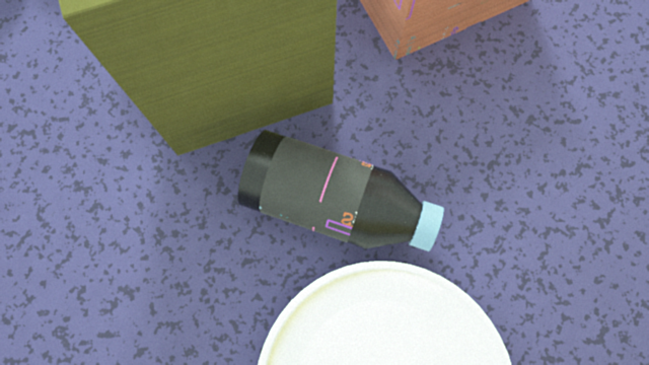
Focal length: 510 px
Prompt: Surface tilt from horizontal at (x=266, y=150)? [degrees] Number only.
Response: 14

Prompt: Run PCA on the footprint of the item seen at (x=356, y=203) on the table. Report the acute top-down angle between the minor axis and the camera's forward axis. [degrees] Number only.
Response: 19

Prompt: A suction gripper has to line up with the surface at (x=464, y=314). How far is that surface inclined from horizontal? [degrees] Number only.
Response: 26

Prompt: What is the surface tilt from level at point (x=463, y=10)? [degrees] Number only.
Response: 90

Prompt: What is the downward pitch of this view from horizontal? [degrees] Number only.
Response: 74

